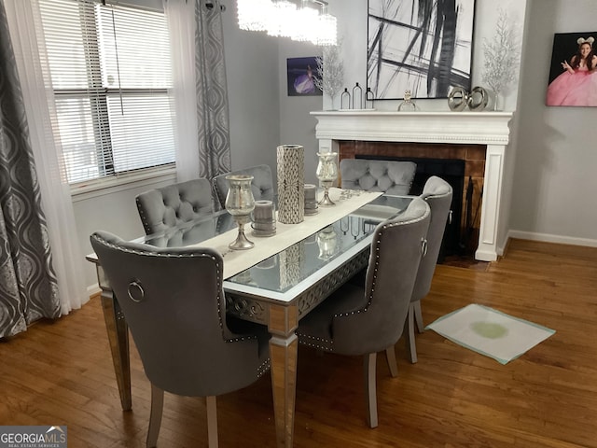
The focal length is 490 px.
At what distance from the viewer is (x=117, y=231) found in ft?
12.2

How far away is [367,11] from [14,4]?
2754 mm

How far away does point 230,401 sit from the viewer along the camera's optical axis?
2.32m

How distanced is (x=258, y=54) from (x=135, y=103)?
1.68m

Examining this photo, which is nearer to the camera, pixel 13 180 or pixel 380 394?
pixel 380 394

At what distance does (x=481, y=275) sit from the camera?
3840 mm

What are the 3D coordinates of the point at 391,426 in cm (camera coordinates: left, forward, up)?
(-40, 215, -88)

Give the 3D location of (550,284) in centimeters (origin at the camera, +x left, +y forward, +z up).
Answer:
(-187, 367, -45)

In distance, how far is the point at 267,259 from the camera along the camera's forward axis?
6.64 feet

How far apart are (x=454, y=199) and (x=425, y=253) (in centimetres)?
213

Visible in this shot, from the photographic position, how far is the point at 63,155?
3.21 meters

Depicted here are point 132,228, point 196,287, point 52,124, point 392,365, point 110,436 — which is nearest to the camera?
point 196,287

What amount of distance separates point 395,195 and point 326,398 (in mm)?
1481

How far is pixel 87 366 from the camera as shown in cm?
264

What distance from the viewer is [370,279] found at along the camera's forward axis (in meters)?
1.91

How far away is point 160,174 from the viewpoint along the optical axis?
4.01m

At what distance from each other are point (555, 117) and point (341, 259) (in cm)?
332

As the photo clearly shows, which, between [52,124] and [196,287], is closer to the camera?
[196,287]

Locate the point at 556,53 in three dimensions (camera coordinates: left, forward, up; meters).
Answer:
(-2.20, 4.23, 1.46)

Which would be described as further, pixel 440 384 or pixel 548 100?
pixel 548 100

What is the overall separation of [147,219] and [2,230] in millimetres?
969

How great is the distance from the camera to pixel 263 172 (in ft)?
11.4

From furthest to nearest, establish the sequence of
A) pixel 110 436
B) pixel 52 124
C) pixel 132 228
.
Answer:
pixel 132 228 > pixel 52 124 > pixel 110 436
